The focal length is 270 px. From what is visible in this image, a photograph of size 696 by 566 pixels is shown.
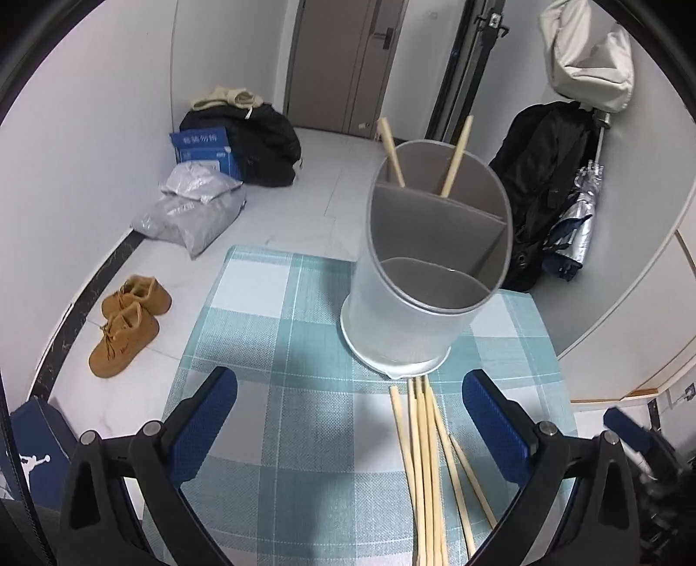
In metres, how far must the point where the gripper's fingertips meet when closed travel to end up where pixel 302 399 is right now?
0.101

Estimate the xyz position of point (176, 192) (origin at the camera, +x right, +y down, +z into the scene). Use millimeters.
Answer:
(-695, -425, 869)

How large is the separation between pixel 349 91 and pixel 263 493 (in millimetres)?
2485

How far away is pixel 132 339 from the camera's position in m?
0.541

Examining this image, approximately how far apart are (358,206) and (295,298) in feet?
3.495

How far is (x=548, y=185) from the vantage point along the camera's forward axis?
1.072 feet

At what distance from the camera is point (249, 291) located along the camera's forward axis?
0.272 meters

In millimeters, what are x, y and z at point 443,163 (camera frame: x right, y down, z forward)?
(78, -108, 187)

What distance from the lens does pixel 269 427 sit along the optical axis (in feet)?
0.617

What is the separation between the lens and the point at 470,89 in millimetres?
597

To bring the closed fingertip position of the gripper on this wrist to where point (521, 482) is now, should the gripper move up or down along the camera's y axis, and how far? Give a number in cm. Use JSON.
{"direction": "down", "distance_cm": 1.9}

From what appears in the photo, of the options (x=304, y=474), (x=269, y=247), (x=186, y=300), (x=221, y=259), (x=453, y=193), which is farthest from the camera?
(x=269, y=247)

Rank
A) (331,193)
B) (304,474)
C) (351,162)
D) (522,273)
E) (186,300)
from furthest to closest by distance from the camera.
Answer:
(351,162) > (331,193) > (186,300) > (522,273) > (304,474)

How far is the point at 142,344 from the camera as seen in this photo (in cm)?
58.0

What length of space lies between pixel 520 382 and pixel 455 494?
15.4 centimetres

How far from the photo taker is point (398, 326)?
0.183m

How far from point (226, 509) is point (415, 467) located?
5.96 inches

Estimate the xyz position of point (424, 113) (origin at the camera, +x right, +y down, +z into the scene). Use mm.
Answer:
(664, -1570, 1838)

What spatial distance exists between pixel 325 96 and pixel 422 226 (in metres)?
2.354

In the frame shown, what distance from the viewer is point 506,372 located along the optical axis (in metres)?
0.259

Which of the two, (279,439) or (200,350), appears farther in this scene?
(200,350)

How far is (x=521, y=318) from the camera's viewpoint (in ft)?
1.050

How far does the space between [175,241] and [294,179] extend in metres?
0.734

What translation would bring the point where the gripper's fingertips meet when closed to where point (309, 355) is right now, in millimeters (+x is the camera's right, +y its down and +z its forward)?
(-34, 18, 108)

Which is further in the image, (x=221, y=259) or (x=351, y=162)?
(x=351, y=162)

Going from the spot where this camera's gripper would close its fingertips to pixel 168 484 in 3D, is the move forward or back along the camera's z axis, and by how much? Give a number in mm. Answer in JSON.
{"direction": "back", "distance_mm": 90}

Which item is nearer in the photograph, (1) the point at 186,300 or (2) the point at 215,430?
(2) the point at 215,430
